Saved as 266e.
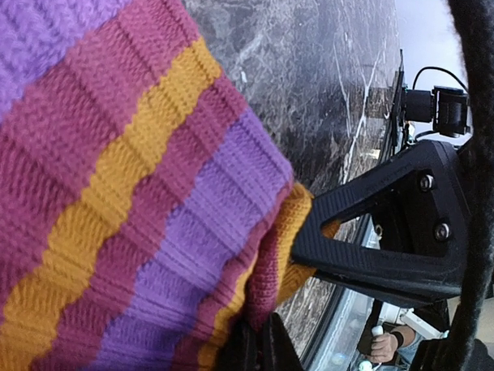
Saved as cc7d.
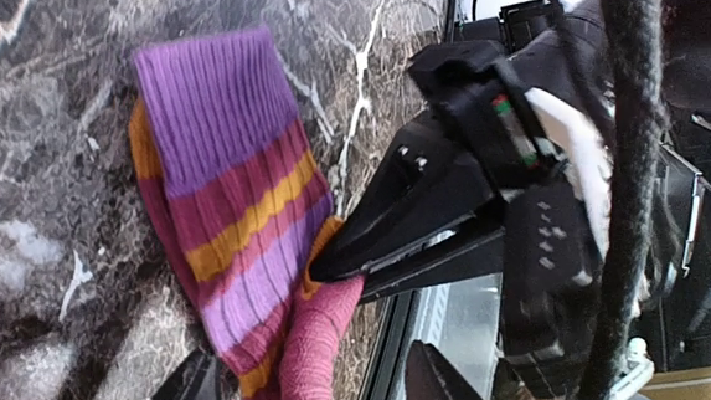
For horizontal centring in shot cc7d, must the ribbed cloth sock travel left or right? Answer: right
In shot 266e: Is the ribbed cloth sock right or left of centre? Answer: left
